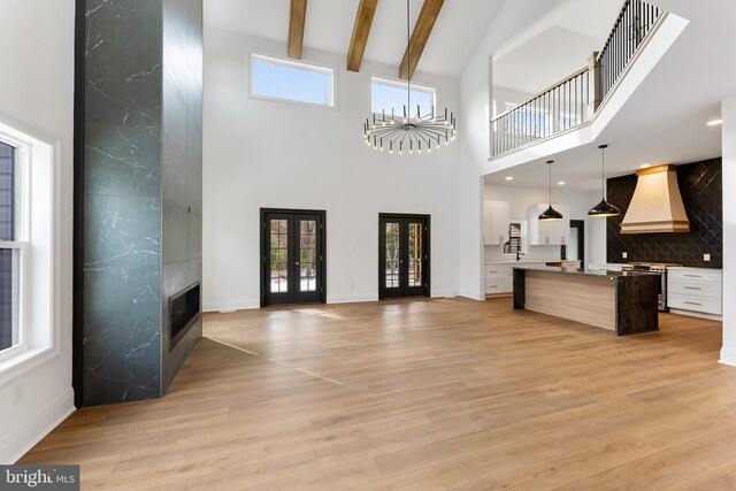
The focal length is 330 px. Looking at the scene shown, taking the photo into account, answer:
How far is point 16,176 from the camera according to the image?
223 centimetres

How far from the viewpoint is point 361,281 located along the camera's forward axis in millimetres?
7586

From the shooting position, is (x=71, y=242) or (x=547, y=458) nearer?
(x=547, y=458)

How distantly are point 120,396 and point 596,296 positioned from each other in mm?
6156

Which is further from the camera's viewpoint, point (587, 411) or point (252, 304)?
point (252, 304)

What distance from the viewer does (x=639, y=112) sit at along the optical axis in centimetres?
417

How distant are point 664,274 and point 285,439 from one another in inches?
295

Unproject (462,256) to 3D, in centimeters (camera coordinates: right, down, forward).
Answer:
(237, 29, 837)

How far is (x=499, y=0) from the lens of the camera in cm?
719

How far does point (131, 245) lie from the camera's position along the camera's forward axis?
272 centimetres

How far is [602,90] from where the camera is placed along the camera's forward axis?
534 centimetres

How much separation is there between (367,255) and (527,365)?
4.51 m

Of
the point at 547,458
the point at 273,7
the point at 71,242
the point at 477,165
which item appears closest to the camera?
the point at 547,458

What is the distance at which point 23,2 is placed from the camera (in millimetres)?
2045

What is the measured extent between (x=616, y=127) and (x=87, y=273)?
20.7 feet

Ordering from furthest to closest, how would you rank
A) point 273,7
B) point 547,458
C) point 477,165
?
point 477,165 > point 273,7 > point 547,458

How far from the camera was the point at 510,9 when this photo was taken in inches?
277

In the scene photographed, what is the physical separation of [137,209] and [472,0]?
7.68 m

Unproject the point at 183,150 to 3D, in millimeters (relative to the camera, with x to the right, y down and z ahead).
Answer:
(-1975, -1021, 3580)

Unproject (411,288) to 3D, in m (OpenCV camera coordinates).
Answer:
(1.05, 1.04, 8.14)

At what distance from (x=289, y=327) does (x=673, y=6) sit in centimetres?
541

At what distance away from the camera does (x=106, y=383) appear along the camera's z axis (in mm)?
2697

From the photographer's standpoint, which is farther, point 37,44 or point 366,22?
point 366,22
